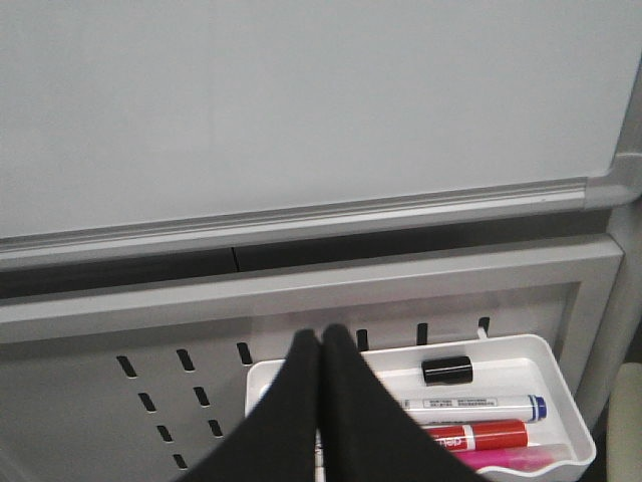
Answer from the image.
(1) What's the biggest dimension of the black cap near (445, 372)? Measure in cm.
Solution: It's 3.2 cm long.
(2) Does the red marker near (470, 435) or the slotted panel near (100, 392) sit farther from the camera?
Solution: The slotted panel sits farther back.
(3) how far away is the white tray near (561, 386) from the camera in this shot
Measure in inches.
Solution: Depth: 12.0 in.
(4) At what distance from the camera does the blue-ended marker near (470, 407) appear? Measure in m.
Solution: That's 0.303 m.
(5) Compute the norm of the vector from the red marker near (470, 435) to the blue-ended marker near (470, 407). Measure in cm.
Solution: Roughly 1.9 cm.
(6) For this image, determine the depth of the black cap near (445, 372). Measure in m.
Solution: The black cap near (445, 372) sits about 0.323 m away.
